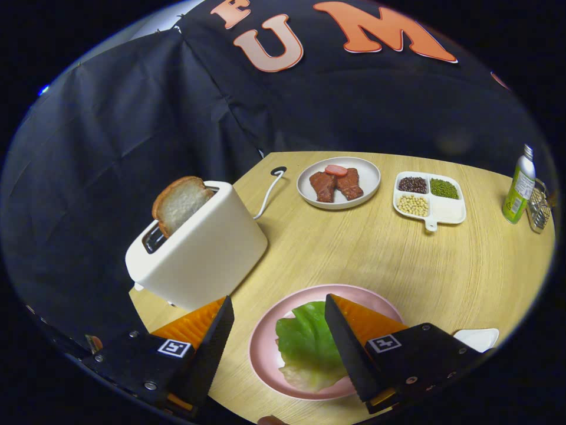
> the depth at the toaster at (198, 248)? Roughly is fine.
The toaster at (198, 248) sits about 24 cm away.
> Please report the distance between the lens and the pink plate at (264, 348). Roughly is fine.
That's 20 cm.
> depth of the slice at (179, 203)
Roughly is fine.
It's about 23 cm away.
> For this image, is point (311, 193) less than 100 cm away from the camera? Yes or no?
yes
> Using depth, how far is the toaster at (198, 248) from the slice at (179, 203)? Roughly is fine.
It's about 7 cm.
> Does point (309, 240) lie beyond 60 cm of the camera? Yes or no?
no
